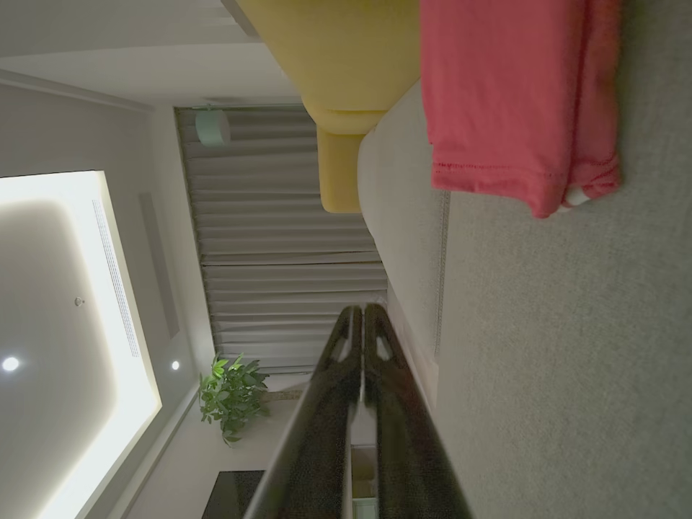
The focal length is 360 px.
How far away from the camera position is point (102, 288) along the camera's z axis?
115.01 inches

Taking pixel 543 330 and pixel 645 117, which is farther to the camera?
pixel 543 330

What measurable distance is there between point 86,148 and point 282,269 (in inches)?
76.07

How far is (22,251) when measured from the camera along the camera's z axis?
7.354 ft

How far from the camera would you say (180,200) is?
3.651 metres

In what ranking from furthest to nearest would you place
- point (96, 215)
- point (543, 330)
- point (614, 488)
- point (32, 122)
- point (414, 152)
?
point (96, 215) > point (32, 122) > point (414, 152) > point (543, 330) > point (614, 488)

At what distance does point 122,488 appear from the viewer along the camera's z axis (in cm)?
268.9

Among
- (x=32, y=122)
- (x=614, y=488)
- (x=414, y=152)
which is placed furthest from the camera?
(x=32, y=122)

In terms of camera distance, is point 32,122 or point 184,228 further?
point 184,228

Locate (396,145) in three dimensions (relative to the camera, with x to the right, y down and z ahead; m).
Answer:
(0.117, -0.260, 0.831)

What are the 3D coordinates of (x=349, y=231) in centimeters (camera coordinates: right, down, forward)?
(3.8, -28.8, 379.6)

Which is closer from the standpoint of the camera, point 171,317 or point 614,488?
point 614,488

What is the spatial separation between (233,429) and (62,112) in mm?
2848

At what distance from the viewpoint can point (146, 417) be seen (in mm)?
3129

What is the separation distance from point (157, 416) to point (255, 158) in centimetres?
266.2

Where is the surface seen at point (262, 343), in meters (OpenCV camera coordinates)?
(-0.967, 0.982, 4.120)

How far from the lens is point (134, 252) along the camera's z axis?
320.2 cm

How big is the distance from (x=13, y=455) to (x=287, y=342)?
8.158 feet

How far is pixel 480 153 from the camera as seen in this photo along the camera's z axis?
8.05 inches

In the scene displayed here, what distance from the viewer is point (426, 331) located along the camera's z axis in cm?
65.8

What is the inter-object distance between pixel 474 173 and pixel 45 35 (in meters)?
2.177

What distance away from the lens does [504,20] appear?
166mm

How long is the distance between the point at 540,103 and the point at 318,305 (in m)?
3.917
